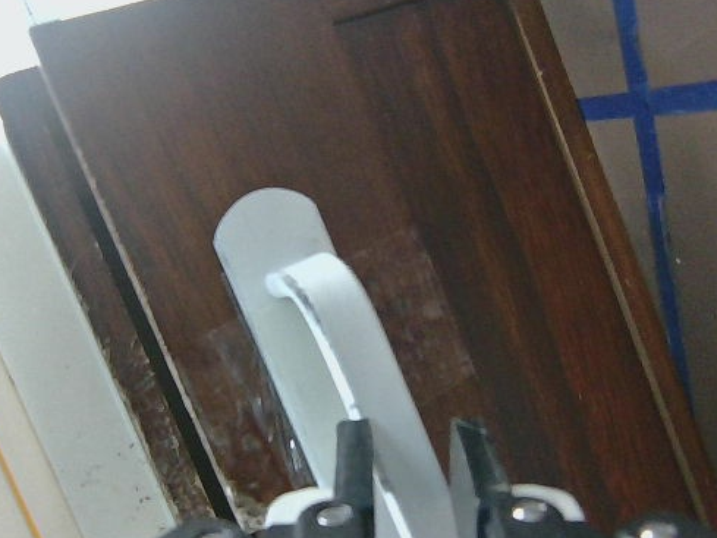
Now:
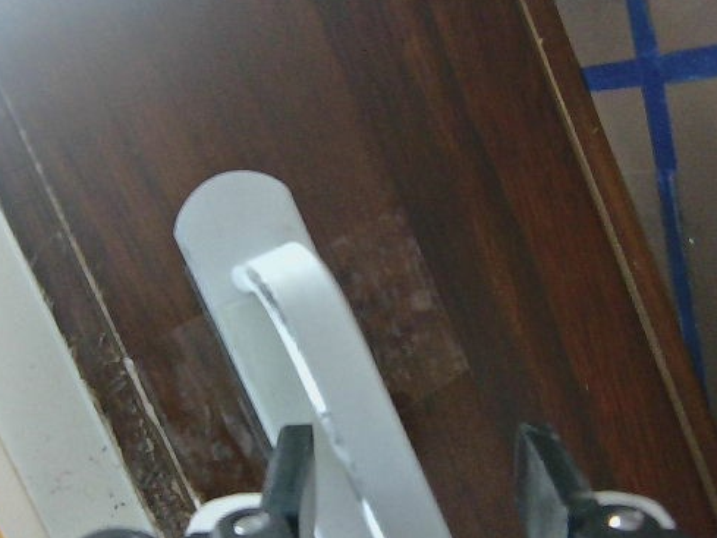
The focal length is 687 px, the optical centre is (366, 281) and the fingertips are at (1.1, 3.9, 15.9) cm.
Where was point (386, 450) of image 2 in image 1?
[409, 445]
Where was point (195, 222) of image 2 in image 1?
[233, 233]
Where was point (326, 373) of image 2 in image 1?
[356, 371]
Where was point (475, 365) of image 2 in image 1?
[480, 371]
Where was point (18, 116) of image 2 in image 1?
[74, 136]
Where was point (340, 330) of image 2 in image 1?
[369, 333]
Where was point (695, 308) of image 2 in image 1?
[682, 323]
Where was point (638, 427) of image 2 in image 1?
[628, 435]
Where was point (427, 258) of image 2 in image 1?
[438, 271]
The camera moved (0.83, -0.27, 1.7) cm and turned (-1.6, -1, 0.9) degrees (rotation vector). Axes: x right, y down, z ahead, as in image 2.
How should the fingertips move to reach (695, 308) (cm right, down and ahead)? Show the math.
In image 1: (682, 323)
Lens distortion: small
With the camera's turn undone = (682, 323) rotated by (1.6, 1, -0.9) degrees = (697, 299)
Shift in y = 299 - 308 = -9 px, too small to triangulate
Depth ≈ 26.0 cm
Right of the camera = (x - centre x) · depth / focal length = (695 - 366) · 26.0 / 687 = 12.5 cm
Down from the camera = (y - centre y) · depth / focal length = (308 - 281) · 26.0 / 687 = 1.0 cm
Offset = (right, down, depth) - fingertips = (12.5, 1.0, 26.0) - (1.1, 3.9, 15.9) = (11.4, -2.9, 10.1) cm
Between the fingers? no
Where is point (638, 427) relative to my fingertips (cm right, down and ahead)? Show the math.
In image 1: (628, 435)
Lens distortion: small
With the camera's turn undone = (628, 435) rotated by (1.6, 1, -0.9) degrees = (643, 412)
Shift in y = 412 - 427 = -15 px
Pixels from centre = 412 - 281 = 131 px
Depth = (focal length · move down - pixels from centre · move ahead) / shift = (687 · (-0.27) - 131 · 1.7) / (-15) = (-185.49 - 222.7) / (-15) = -408.19 / (-15) = 27.2 cm
Right of the camera = (x - centre x) · depth / focal length = (638 - 366) · 27.2 / 687 = 10.8 cm
Down from the camera = (y - centre y) · depth / focal length = (427 - 281) · 27.2 / 687 = 5.8 cm
Offset = (right, down, depth) - fingertips = (10.8, 5.8, 27.2) - (1.1, 3.9, 15.9) = (9.7, 1.9, 11.3) cm
Between the fingers? no
